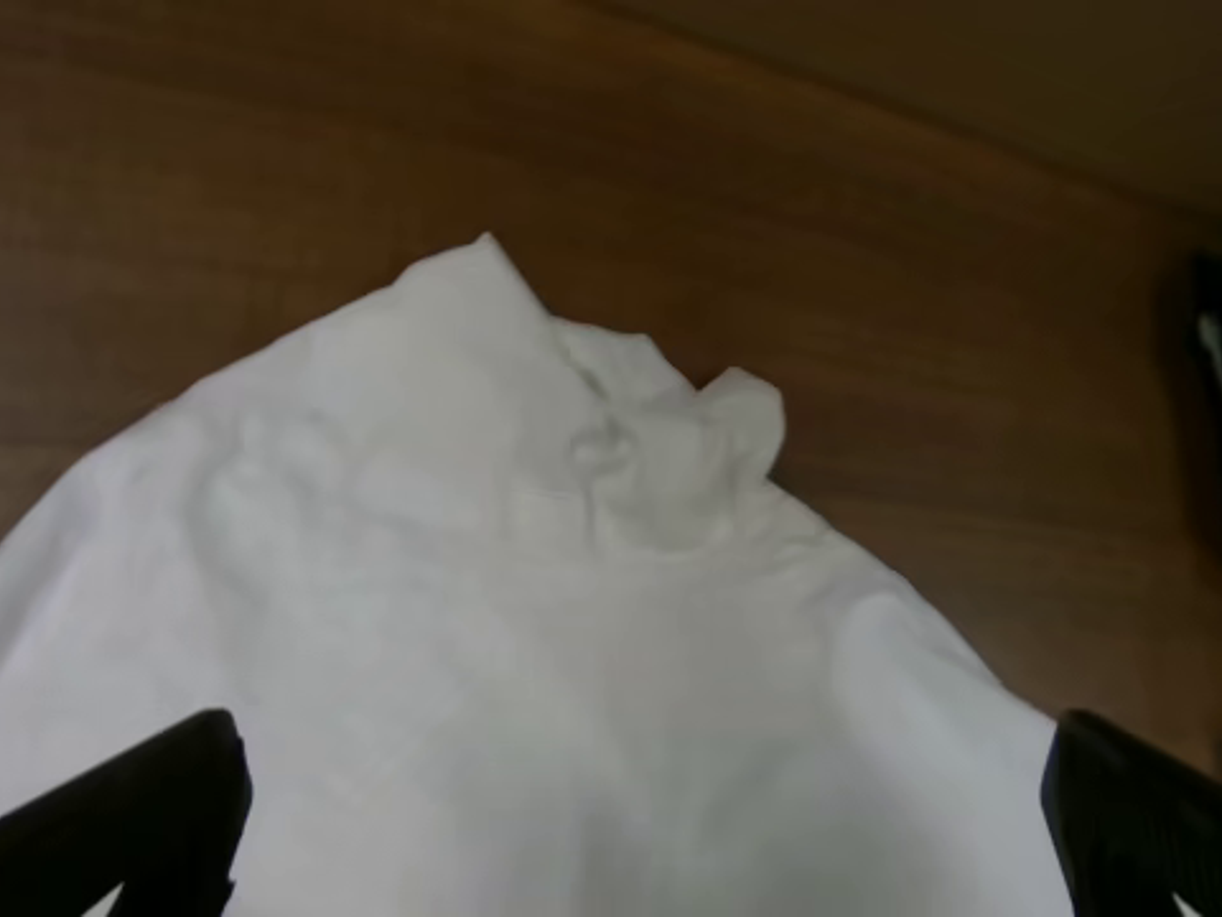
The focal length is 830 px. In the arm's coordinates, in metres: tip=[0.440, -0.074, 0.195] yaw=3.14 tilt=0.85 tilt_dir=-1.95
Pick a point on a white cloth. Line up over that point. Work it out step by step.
White cloth: pixel (604, 701)
Spot straight below the gripper: (407, 737)
Gap right in the image ~ 0.071 m
Gap up in the image ~ 0.014 m
Image right, in the arm's axes = (cos(yaw), sin(yaw)) = (cos(3.14), sin(3.14)) = (-1.000, 0.002)
Image up, in the arm's axes = (-sin(yaw), cos(yaw)) = (-0.002, -1.000)
Move = gap right * image right + gap up * image up = 0.071 * (-1.000, 0.002) + 0.014 * (-0.002, -1.000) = (-0.071, -0.014) m
New position = tip + move = (0.440, -0.074) + (-0.071, -0.014) = (0.369, -0.088) m
Distance to move = sqrt((-0.071)**2 + (-0.014)**2) = 0.072 m
Lined up to begin with (within 0.02 m)? 0.072 >= 0.02, so no
